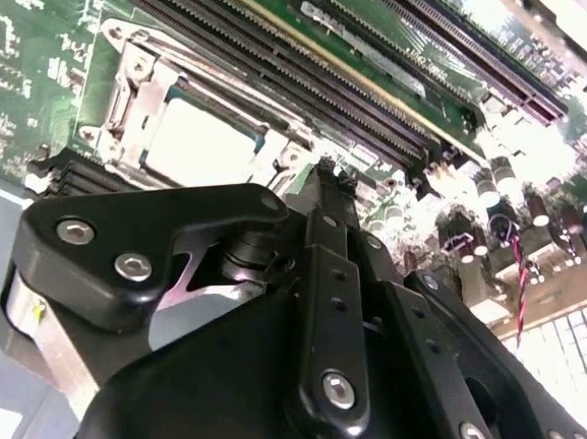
From where this photo was taken, how far away is the surface at (130, 70)?
(1) 31 centimetres (2) 15 centimetres (3) 22 centimetres
2
From where this photo was taken, how far away is the surface at (546, 428)?
(1) 8 centimetres (2) 4 centimetres (3) 15 centimetres (4) 2 centimetres
1
From where this photo was taken, how far away is the surface at (451, 91)?
(1) 10 centimetres (2) 6 centimetres (3) 15 centimetres
3
From where this photo was taken, how far away is the surface at (359, 317)?
(1) 4 centimetres (2) 8 centimetres (3) 2 centimetres
2
From where this photo was taken, how far away is the surface at (574, 256)?
(1) 17 centimetres (2) 40 centimetres (3) 26 centimetres
1
From where this photo was taken, how far away is the surface at (87, 197)?
(1) 15 centimetres (2) 28 centimetres (3) 52 centimetres (4) 8 centimetres
4
I'd like the distance from the camera to the surface at (116, 361).
(1) 13 centimetres (2) 25 centimetres (3) 7 centimetres
3
If you measured straight from the surface at (574, 256) to the surface at (87, 197) with a ruler, what would you get?
(1) 82 centimetres (2) 9 centimetres (3) 19 centimetres (4) 40 centimetres
3
